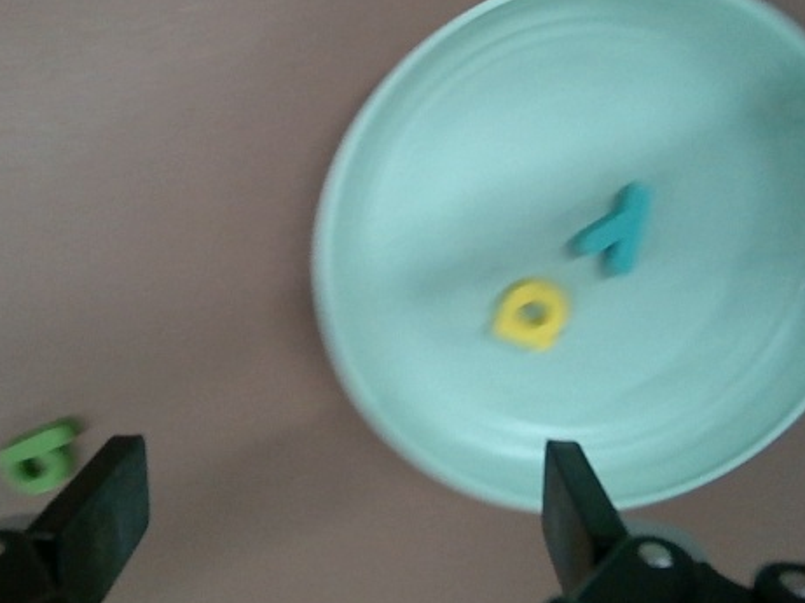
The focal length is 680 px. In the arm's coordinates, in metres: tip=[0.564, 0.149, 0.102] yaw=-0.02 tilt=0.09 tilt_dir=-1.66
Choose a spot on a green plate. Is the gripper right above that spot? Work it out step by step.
Green plate: at (409, 226)
Where the gripper would land: (365, 324)
Gap right in the picture ≈ 0.016 m
Gap up in the picture ≈ 0.034 m
Picture right, in the arm's axes = (cos(yaw), sin(yaw)) = (cos(-0.02), sin(-0.02)) = (1.000, -0.020)
Picture up, in the arm's axes = (-sin(yaw), cos(yaw)) = (0.020, 1.000)
Move = gap right × picture right + gap up × picture up = 0.016 × (1.000, -0.020) + 0.034 × (0.020, 1.000) = (0.017, 0.034) m
Goal = tip + move = (0.564, 0.149) + (0.017, 0.034) = (0.581, 0.183) m
Distance to move = √(0.017² + 0.034²) = 0.038 m
Lined up (within 0.02 m)? 0.038 ≥ 0.02, so no
